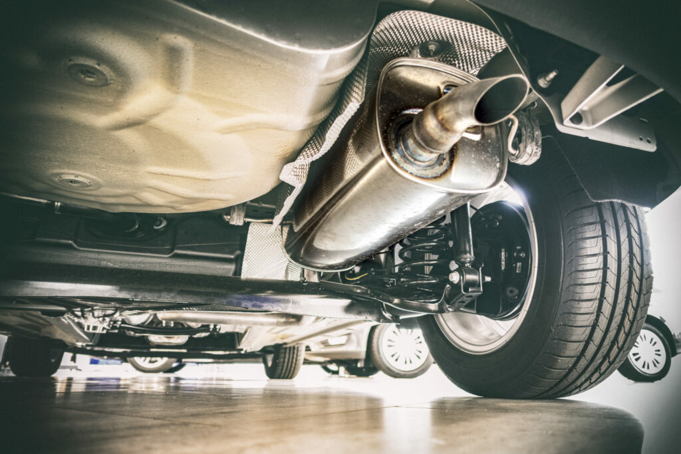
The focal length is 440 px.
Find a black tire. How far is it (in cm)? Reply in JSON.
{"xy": [563, 294], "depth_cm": 94.2}
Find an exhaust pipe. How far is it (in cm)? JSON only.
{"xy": [404, 163], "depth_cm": 69.1}
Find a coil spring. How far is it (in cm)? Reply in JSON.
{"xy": [424, 261], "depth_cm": 106.7}
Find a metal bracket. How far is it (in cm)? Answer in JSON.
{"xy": [602, 94], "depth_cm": 64.1}
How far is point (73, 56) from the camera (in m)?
0.599
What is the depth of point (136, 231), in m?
1.298
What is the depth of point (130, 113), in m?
0.709
